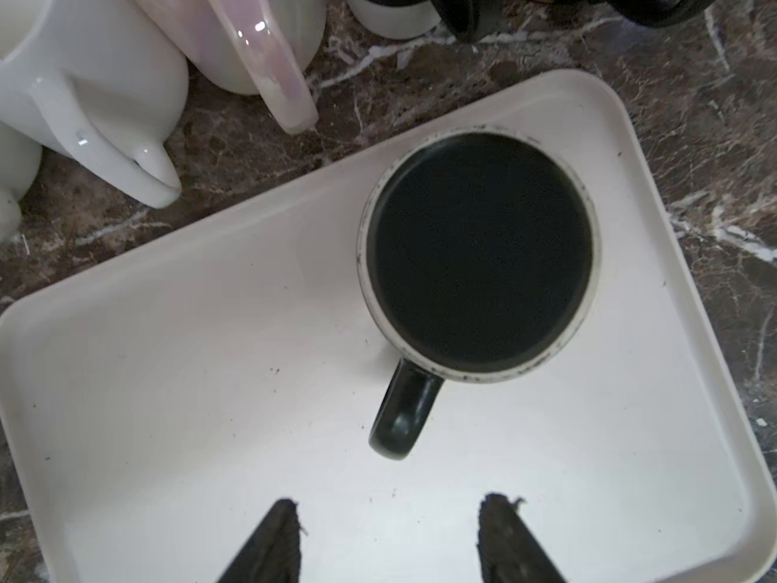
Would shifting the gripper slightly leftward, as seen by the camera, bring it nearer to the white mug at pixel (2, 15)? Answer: Yes
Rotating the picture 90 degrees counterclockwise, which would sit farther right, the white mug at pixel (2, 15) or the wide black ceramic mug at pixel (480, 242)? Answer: The wide black ceramic mug
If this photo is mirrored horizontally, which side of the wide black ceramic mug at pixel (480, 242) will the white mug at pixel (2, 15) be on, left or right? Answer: Right
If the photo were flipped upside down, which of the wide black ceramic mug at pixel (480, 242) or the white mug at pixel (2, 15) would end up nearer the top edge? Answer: The wide black ceramic mug
